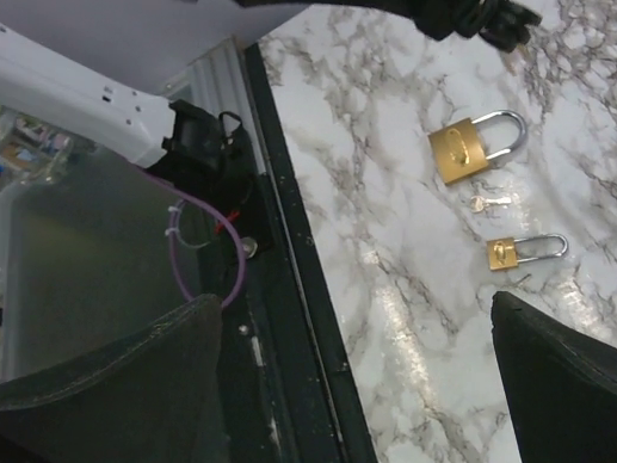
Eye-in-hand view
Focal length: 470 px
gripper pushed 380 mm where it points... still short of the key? No.
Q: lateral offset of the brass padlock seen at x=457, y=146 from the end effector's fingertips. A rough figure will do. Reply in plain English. Probably 98 mm right.
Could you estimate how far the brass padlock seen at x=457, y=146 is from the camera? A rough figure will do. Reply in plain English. The camera is 503 mm from the brass padlock seen at x=457, y=146.
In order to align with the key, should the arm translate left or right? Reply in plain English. Right, no doubt.
